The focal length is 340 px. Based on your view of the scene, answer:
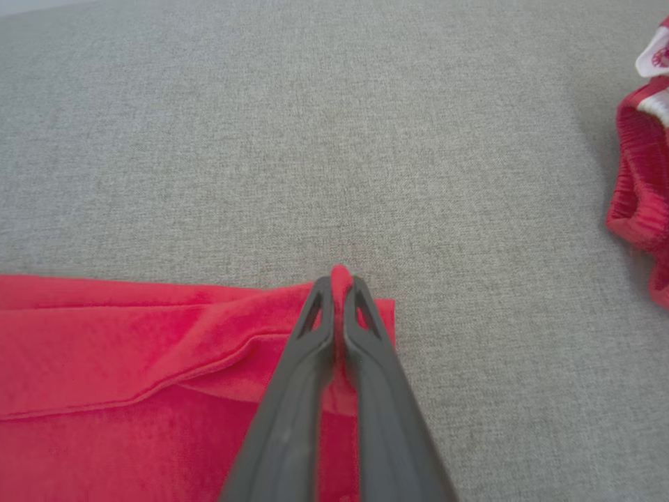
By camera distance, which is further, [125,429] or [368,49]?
[368,49]

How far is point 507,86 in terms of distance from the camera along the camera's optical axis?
0.188 metres

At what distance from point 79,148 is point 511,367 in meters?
0.229

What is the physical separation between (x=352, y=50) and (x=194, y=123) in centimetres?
10.4

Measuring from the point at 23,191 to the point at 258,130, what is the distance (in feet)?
0.393

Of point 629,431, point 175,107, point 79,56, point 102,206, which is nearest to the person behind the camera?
point 629,431

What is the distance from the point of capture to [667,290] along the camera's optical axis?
11.7cm

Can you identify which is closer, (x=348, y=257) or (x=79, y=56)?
(x=348, y=257)

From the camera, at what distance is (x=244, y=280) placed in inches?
5.69

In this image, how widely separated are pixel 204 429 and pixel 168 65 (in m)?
0.203

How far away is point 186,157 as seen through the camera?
173mm

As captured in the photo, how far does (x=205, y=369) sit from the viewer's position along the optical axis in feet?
0.396

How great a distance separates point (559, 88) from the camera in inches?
7.36

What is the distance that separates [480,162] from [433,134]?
0.028m

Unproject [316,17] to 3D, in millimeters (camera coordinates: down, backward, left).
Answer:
(-158, -229, 12)

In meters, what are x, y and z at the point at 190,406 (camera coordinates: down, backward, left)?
(0.055, -0.124, 0.051)

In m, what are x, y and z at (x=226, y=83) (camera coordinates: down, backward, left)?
(-0.096, -0.197, 0.061)

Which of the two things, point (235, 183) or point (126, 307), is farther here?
point (235, 183)

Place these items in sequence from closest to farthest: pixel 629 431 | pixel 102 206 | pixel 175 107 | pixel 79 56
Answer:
pixel 629 431 < pixel 102 206 < pixel 175 107 < pixel 79 56

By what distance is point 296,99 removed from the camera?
0.615ft

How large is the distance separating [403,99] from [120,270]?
0.162 meters

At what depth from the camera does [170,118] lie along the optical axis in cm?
18.6

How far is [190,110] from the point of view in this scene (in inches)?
7.40
